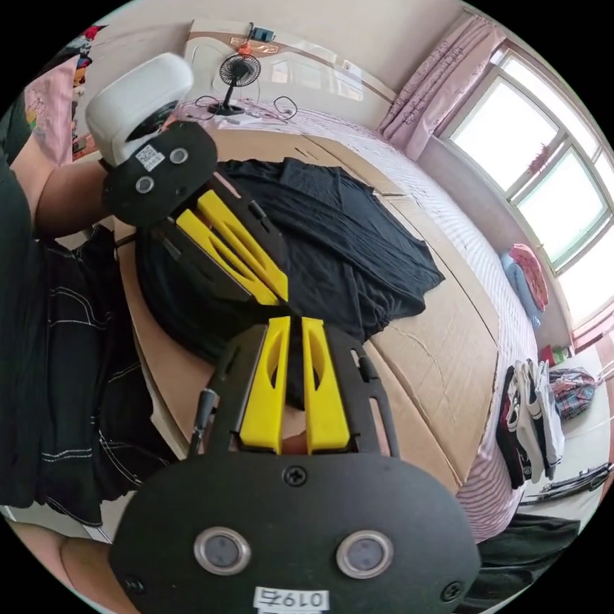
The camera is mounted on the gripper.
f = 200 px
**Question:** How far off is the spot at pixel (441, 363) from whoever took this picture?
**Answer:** 38.8 cm

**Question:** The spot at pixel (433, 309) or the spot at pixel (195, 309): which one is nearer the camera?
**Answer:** The spot at pixel (195, 309)

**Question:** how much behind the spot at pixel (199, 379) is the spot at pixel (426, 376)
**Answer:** 13.2 cm

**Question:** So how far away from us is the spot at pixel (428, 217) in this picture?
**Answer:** 86.7 cm

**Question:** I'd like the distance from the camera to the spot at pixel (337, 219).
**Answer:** 46.0 cm

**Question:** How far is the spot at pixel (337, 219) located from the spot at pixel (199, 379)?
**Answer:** 43.8 cm

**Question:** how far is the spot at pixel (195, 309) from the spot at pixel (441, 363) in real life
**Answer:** 49.6 cm

